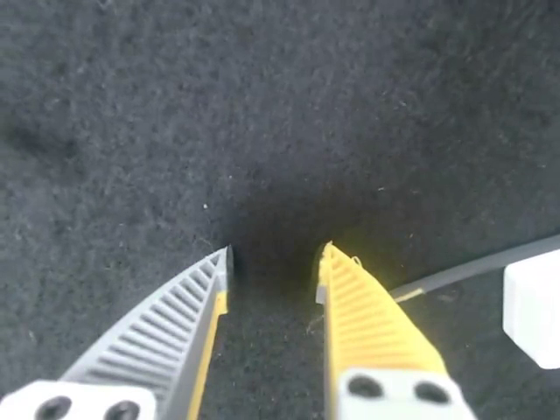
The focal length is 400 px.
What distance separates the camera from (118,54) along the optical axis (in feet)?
0.292

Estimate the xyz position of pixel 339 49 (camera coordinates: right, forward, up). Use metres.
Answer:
(0.016, 0.090, 0.035)

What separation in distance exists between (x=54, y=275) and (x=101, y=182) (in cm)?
3.1

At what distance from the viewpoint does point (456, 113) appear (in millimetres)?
98

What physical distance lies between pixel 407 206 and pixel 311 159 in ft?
0.097

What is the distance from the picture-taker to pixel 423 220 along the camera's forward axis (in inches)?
4.28

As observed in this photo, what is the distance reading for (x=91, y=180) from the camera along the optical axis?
100 mm

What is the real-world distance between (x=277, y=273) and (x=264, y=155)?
3.5 centimetres

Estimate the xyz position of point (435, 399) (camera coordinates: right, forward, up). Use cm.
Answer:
(3.0, 7.2, -3.5)

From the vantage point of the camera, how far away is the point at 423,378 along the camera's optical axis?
0.073 meters

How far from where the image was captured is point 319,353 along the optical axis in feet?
0.410

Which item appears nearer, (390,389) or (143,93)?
(390,389)

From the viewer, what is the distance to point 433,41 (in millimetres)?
91

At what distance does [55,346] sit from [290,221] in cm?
8.0

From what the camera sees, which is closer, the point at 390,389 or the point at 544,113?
the point at 390,389

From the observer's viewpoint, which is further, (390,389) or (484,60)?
(484,60)

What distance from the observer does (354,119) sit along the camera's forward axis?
0.319ft

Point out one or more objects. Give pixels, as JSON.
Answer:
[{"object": "black cable", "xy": [455, 276]}]
